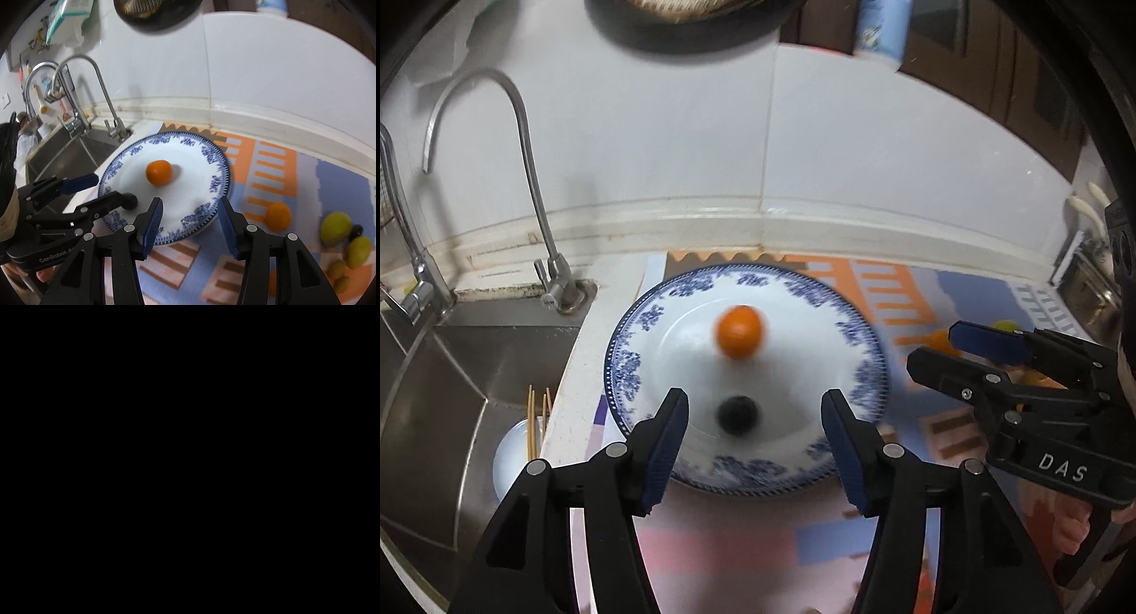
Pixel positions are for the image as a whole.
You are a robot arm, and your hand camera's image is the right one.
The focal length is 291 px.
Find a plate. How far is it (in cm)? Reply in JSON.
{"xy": [872, 377], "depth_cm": 20.4}
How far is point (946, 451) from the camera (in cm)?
16.9
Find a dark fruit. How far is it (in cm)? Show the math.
Pixel: (738, 415)
Endpoints: (723, 431), (751, 399)
Span in the image = √((751 − 723)² + (431 − 399)²) = 43 px
Real span ≈ 2.6 cm
Depth = focal length × real span / span in the image = 291 × 2.6 / 43 = 17.6 cm
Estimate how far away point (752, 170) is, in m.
0.290
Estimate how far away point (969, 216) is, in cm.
33.3
